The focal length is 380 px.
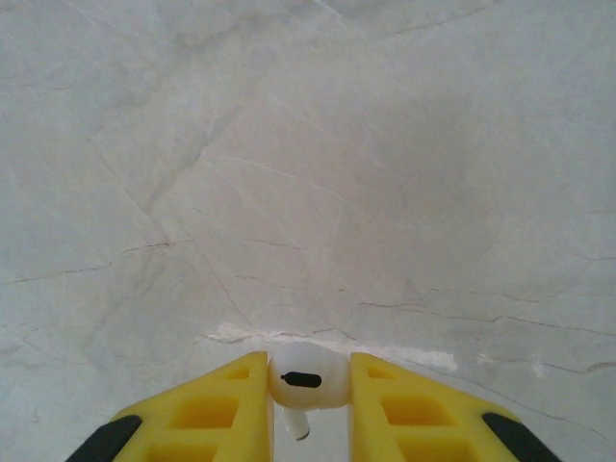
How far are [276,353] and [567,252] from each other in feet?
0.341

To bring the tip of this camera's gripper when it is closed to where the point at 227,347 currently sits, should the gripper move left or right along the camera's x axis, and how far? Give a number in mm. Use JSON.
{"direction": "left", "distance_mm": 36}

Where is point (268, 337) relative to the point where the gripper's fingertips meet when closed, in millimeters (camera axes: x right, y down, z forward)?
(-17, 11, 74)

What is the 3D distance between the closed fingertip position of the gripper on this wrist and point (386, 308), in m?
0.063

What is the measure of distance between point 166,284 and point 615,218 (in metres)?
0.175

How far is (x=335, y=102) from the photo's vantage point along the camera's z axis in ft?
0.439

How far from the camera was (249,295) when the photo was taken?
0.537 feet

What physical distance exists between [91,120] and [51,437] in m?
0.195

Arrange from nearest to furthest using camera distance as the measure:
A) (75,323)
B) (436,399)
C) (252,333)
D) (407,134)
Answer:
(436,399), (407,134), (252,333), (75,323)

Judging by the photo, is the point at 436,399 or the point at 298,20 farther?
the point at 298,20

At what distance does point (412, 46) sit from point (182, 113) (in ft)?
0.295

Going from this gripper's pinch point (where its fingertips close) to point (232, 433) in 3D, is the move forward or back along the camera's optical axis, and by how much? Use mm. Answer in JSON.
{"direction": "back", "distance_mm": 34}

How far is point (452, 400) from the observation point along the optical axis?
6.7cm

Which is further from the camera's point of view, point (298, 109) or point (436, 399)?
point (298, 109)

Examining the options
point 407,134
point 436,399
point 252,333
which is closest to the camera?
point 436,399

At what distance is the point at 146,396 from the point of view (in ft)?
0.647

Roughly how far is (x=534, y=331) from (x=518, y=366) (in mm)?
15

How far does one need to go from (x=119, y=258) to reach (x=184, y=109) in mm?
79

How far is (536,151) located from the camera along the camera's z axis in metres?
0.120

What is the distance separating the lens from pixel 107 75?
6.17 inches

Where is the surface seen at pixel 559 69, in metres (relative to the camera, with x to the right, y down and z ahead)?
(0.078, -0.049, 0.113)

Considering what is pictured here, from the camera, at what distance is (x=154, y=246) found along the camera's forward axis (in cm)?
17.2

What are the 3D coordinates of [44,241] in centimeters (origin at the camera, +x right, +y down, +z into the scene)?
(-13.1, 0.4, 19.0)

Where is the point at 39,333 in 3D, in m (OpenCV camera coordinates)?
(-0.147, 0.056, 0.208)

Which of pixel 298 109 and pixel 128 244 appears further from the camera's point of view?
pixel 128 244

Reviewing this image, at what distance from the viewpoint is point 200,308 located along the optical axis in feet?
0.567

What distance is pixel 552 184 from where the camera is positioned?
12.1cm
